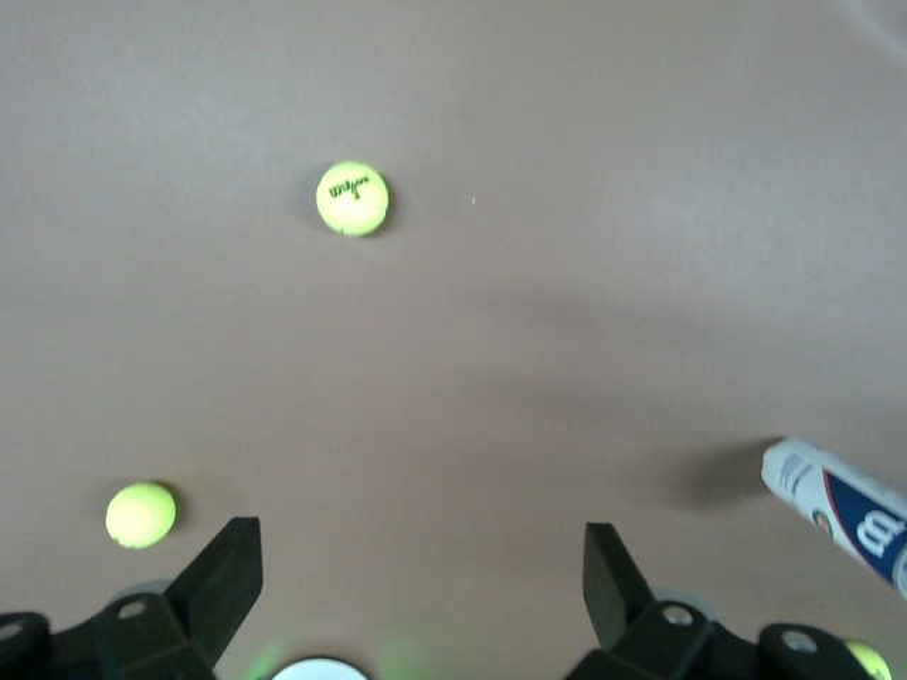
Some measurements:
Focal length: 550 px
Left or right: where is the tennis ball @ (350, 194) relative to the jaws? Left, no doubt.
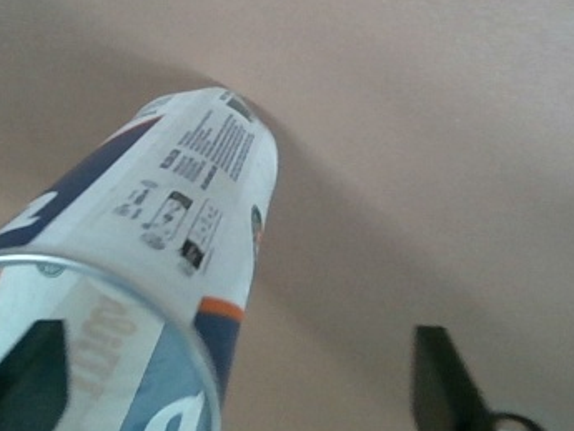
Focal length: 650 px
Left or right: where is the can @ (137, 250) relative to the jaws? Left, no doubt.
